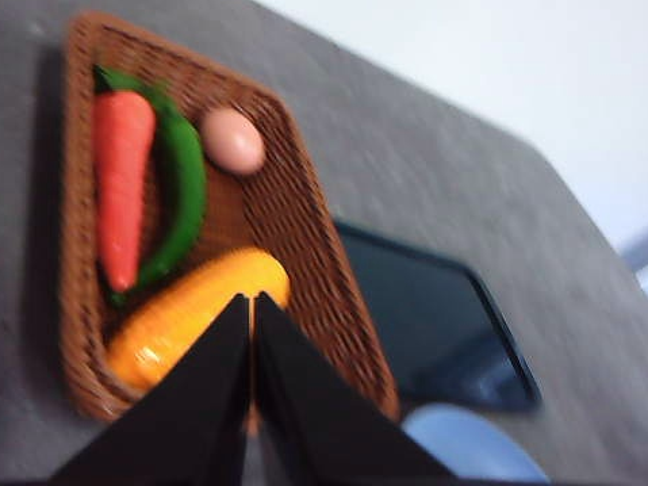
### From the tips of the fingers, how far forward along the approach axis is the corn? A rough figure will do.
Approx. 6 inches

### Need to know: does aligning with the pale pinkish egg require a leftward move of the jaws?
Yes

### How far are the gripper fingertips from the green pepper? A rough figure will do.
Approx. 11 inches

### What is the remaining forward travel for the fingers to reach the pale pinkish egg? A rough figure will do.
Approx. 13 inches

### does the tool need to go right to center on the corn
No

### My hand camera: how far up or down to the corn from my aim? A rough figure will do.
4 inches down

